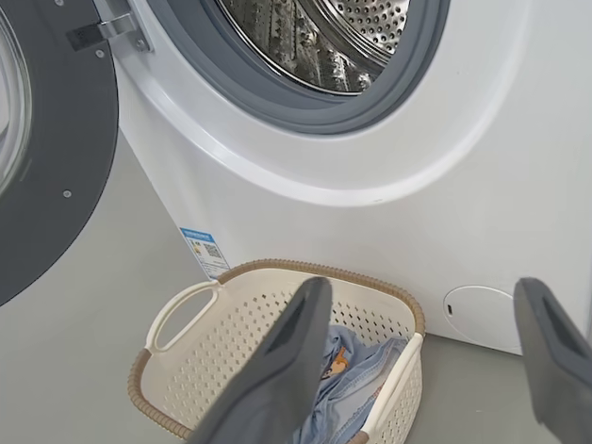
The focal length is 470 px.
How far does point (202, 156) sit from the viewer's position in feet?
1.87

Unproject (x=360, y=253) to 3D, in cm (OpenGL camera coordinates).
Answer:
(7.2, -3.6, -52.4)

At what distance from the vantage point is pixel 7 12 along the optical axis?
1.428 ft

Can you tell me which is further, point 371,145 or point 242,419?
point 371,145

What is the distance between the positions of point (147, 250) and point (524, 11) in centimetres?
81.6

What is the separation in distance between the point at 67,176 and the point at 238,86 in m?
0.18

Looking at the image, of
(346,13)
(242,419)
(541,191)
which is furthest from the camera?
(346,13)

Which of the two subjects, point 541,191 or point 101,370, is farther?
point 101,370

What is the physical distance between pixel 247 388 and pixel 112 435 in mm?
637

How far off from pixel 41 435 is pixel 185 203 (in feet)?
1.11

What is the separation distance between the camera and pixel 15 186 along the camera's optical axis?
48.7 centimetres

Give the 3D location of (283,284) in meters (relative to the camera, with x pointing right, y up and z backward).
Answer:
(-0.014, -0.077, -0.590)

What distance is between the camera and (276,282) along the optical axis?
23.36 inches

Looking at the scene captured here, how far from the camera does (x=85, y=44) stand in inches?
19.19

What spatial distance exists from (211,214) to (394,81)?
1.119ft

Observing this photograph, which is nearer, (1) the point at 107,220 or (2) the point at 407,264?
(2) the point at 407,264

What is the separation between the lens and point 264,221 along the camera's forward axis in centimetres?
58.8

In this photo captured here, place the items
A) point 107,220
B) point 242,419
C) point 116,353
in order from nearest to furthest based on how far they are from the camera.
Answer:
point 242,419 < point 116,353 < point 107,220

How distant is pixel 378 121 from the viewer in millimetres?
427

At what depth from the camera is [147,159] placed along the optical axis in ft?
2.12

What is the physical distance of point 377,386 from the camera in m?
0.44

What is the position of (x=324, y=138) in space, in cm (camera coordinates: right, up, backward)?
(2.9, 8.4, -47.7)

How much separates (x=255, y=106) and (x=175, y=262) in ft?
1.55
